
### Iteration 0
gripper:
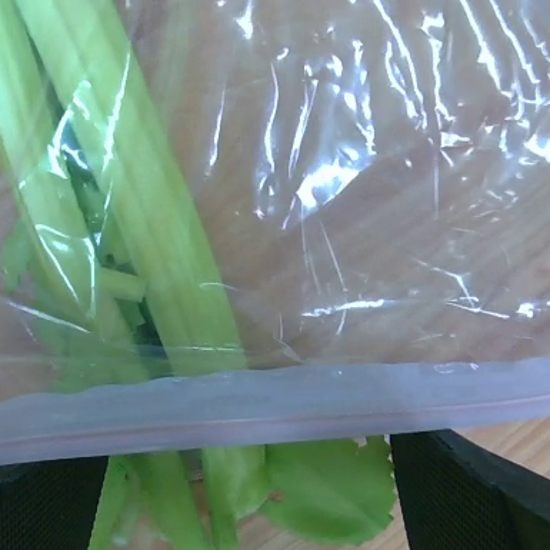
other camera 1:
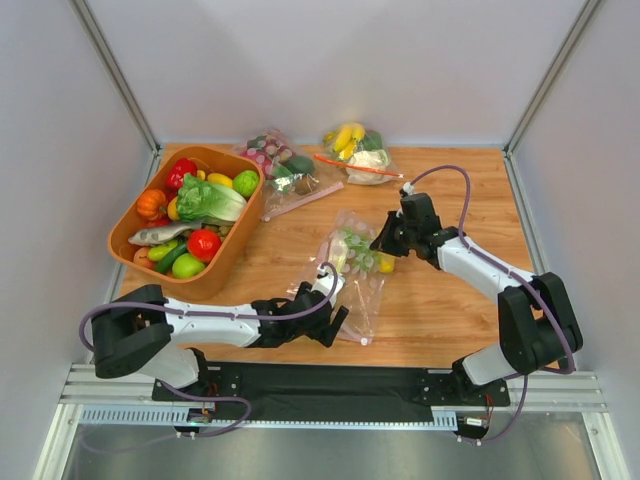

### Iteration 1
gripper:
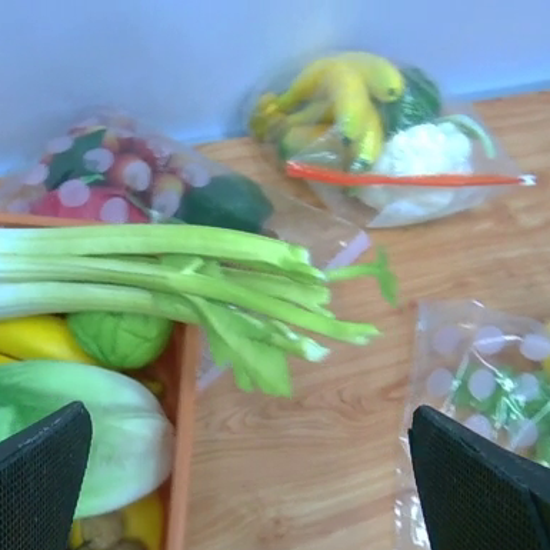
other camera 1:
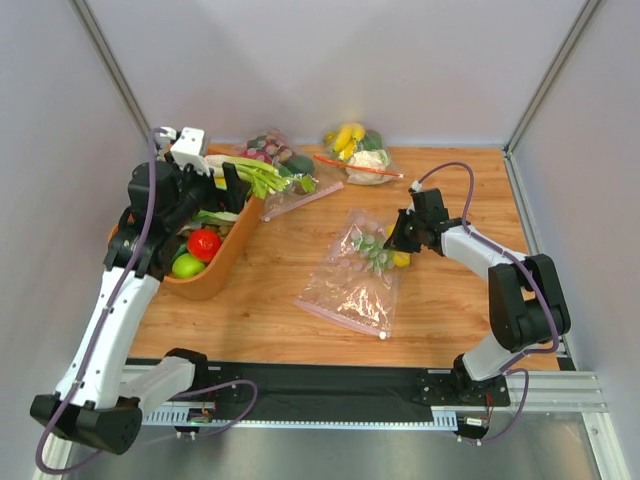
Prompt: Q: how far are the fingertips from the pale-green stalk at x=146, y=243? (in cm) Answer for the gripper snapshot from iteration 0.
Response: Distance is 5.4 cm.

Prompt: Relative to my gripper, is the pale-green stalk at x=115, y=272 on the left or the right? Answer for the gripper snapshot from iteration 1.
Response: I'd say left.

